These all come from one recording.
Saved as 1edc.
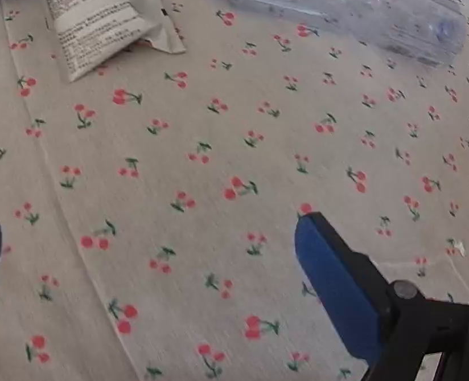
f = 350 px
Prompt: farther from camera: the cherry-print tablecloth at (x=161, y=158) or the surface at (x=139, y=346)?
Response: The cherry-print tablecloth at (x=161, y=158) is deeper.

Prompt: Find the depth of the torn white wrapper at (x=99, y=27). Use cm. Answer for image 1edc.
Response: About 18.9 cm from the camera.

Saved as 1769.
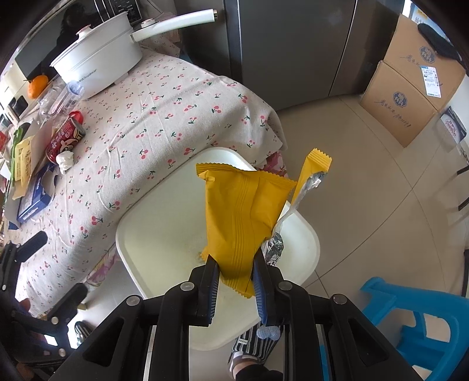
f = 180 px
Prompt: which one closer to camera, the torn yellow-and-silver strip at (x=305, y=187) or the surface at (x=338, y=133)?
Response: the torn yellow-and-silver strip at (x=305, y=187)

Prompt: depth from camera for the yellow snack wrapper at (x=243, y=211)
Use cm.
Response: It's 11.4 cm away.

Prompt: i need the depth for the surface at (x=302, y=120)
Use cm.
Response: About 59.1 cm.

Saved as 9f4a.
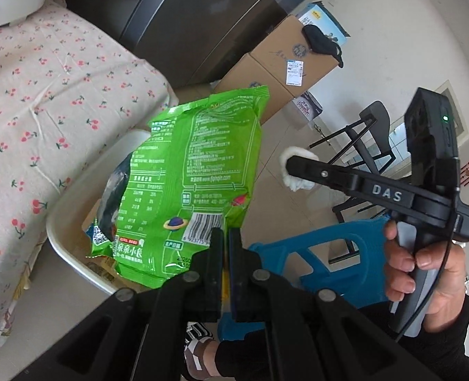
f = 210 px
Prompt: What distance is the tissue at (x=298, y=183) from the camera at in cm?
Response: The tissue at (x=298, y=183) sits about 19.1 cm away.

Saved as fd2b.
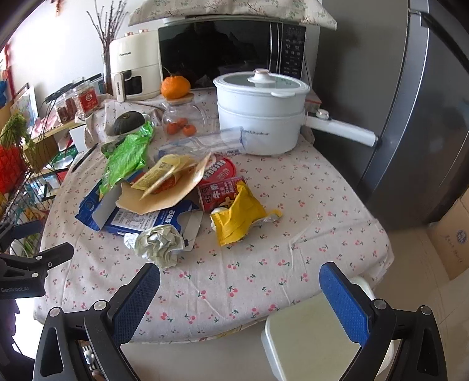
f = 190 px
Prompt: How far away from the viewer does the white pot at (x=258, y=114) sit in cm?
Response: Roughly 38.3 cm from the viewpoint.

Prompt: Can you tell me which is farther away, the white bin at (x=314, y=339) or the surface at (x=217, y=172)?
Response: The surface at (x=217, y=172).

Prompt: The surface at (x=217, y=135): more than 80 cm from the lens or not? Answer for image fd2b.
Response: No

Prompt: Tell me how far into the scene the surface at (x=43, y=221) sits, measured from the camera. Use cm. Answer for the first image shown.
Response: Around 15.7 cm.

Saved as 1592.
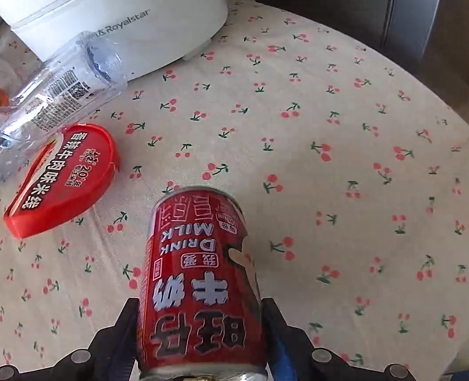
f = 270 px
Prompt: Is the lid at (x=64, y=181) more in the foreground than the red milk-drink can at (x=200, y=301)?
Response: No

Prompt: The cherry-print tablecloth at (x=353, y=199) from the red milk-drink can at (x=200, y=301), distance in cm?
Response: Best guess: 12.3 cm.

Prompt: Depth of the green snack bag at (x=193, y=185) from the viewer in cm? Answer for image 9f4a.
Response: About 13.5 cm from the camera.

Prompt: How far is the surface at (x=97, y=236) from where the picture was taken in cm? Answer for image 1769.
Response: Roughly 19.3 cm.

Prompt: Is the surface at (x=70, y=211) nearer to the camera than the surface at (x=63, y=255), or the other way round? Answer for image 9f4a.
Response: The surface at (x=63, y=255) is closer to the camera.

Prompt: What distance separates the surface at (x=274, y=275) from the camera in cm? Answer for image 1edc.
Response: The depth is 17.6 cm.

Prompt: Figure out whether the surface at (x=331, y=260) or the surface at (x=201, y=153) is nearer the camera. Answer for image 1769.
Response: I'd say the surface at (x=201, y=153).

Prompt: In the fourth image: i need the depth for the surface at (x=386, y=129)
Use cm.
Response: Depth: 37.1 cm.

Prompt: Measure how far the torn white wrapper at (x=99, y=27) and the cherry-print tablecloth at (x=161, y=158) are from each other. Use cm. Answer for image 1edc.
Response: I'd say 9.4 cm.

